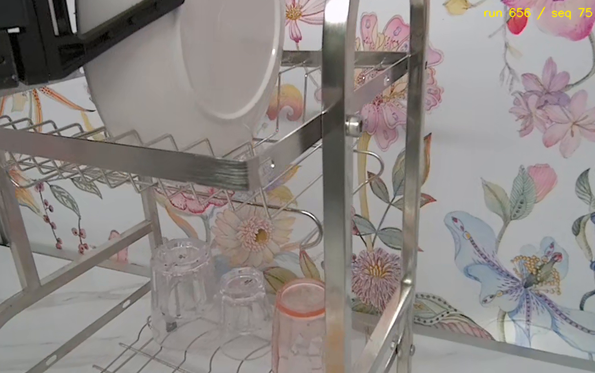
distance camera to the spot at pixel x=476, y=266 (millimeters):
597
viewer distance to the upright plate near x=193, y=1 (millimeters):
249
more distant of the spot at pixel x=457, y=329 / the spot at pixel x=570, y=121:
spot at pixel x=457, y=329
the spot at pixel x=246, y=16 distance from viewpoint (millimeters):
295
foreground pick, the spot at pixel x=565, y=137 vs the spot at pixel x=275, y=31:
spot at pixel x=275, y=31
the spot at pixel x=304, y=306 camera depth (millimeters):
426
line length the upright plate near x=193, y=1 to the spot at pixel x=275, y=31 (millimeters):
90
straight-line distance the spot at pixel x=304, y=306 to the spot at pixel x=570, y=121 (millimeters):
335
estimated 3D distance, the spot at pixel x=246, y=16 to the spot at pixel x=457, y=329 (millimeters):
490
